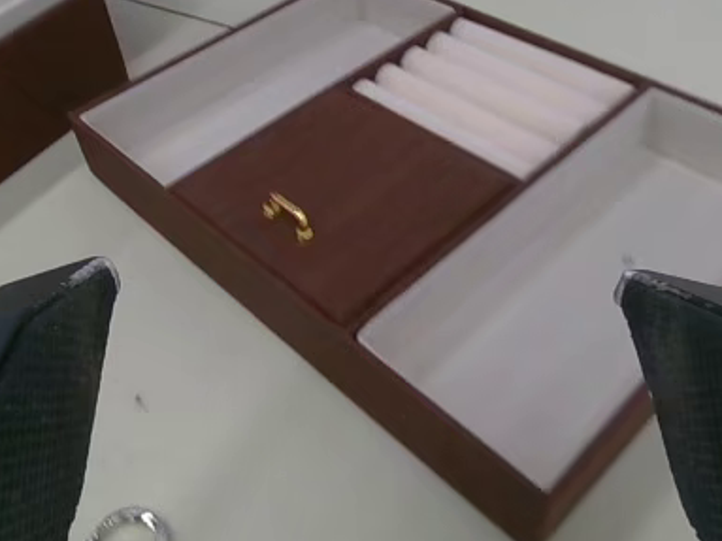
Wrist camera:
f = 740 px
Range to the spot at (x=215, y=268)?
Answer: 0.24 m
Depth reading at the spot at (x=426, y=506)?
Answer: 0.19 m
Could you estimate how far the spot at (x=246, y=421) is from the camera?
Answer: 0.21 m
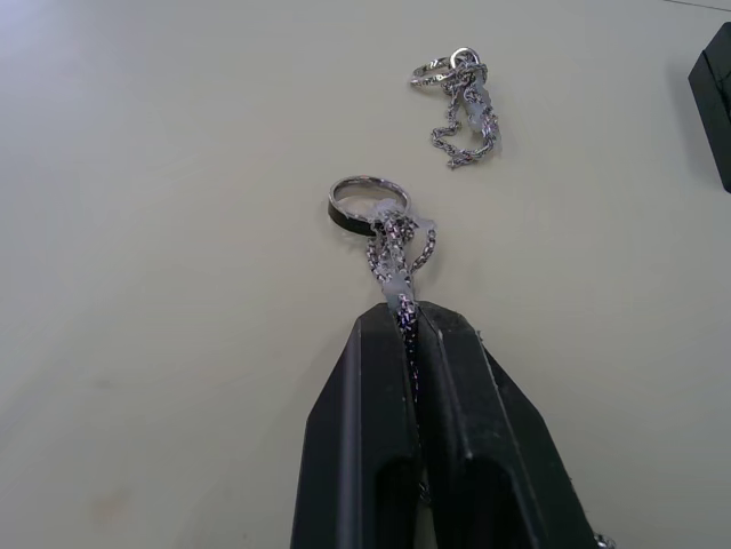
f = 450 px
Range to the spot at (x=489, y=63)?
Answer: 0.18 m
Depth reading at the spot at (x=466, y=129)?
Answer: 0.15 m
Could you estimate how far the spot at (x=303, y=394) is from the camera?
Answer: 0.10 m
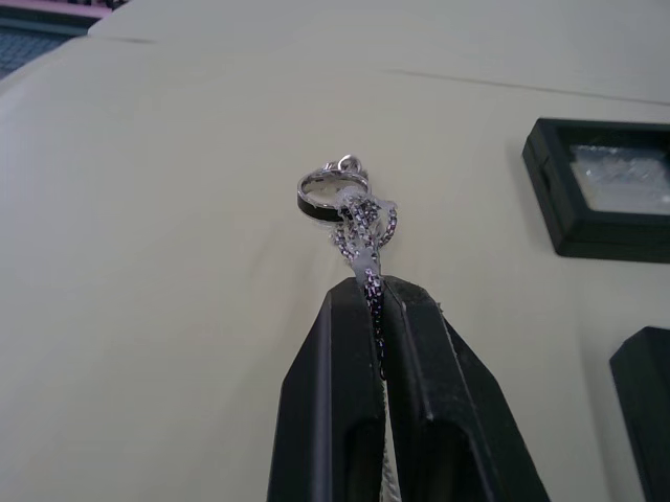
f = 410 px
Range to the spot at (x=637, y=363)?
Answer: 0.12 m
Depth reading at the spot at (x=29, y=115)?
Answer: 0.25 m
Could you estimate how far the spot at (x=629, y=210) is from the camera?
Answer: 0.17 m
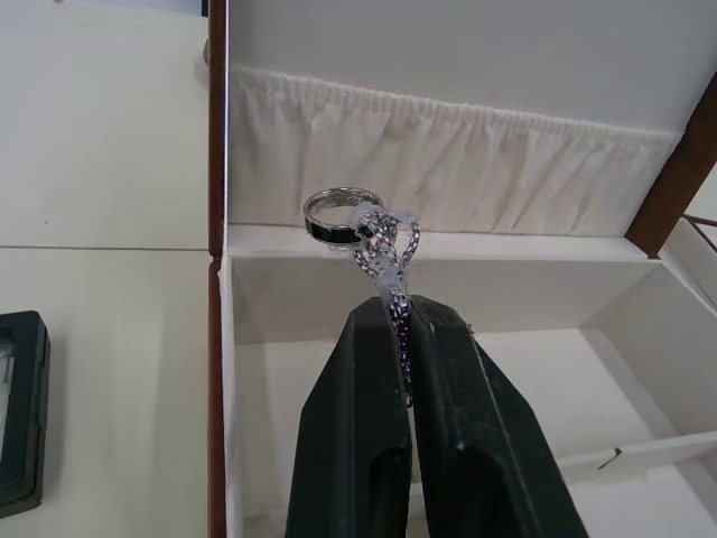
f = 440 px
Range to the spot at (x=500, y=286)?
Answer: 0.21 m
Depth reading at the spot at (x=234, y=466)?
Answer: 0.11 m
Could you estimate how far the spot at (x=81, y=241) is from the camera?
Answer: 0.23 m
